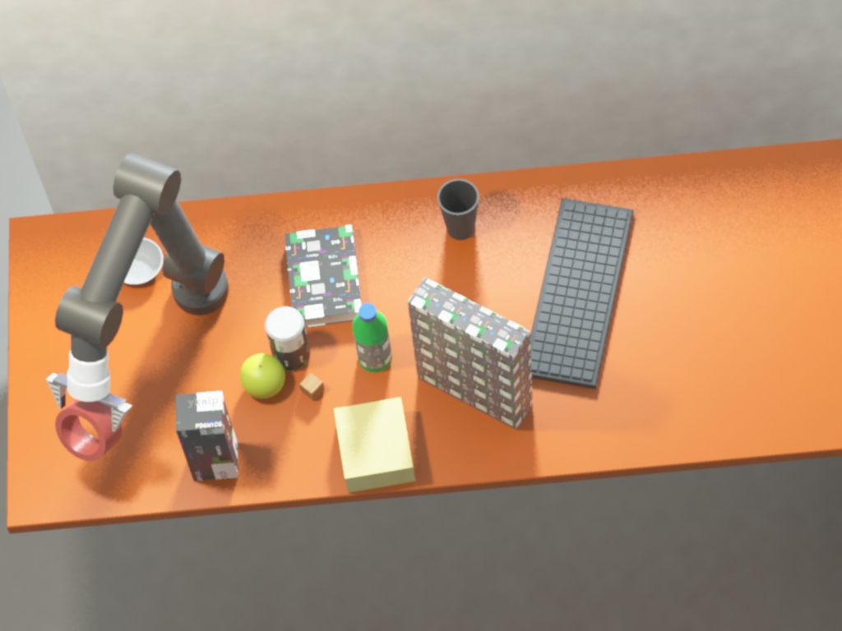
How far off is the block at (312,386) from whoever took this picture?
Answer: 13.2 feet.
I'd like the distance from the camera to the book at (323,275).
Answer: 13.5 feet.
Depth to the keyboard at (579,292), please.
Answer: 13.4 feet.
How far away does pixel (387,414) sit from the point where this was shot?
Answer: 13.0 feet.
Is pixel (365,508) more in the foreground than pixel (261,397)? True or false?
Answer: False.
